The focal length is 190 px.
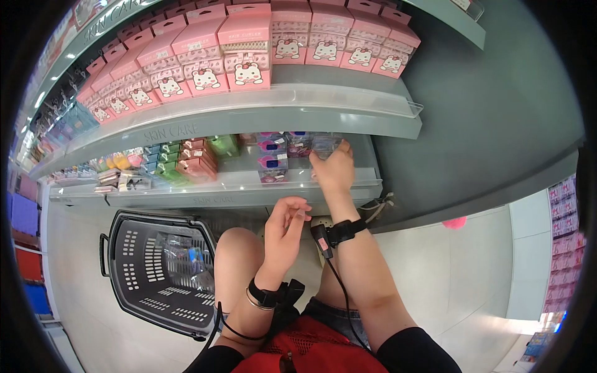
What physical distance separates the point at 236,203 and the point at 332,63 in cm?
43.9

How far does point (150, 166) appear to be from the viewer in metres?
0.38

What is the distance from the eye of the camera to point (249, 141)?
534 mm

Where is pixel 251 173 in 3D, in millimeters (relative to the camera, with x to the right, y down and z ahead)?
(-129, -45, 494)

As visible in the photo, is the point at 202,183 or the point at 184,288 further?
the point at 184,288

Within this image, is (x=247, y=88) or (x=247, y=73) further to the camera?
(x=247, y=88)

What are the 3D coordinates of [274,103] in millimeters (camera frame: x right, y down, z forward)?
(-45, -154, 311)

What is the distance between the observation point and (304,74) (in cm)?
34.1

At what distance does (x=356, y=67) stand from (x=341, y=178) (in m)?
0.24

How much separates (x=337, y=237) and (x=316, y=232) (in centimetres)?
4.5

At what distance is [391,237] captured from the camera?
97.5 cm

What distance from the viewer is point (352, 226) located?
33.2cm

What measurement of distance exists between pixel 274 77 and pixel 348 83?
15.8cm

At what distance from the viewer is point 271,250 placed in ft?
0.99

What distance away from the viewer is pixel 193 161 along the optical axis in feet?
1.29

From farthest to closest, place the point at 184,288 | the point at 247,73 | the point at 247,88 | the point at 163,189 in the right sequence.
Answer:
the point at 184,288 → the point at 163,189 → the point at 247,88 → the point at 247,73

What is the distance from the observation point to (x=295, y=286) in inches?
12.81

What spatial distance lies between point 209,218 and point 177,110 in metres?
0.67

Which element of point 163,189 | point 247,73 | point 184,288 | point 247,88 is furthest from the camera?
point 184,288

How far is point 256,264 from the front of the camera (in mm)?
343

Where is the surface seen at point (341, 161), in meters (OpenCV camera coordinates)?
(0.083, -0.060, 0.379)

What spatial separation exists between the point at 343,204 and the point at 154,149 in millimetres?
498
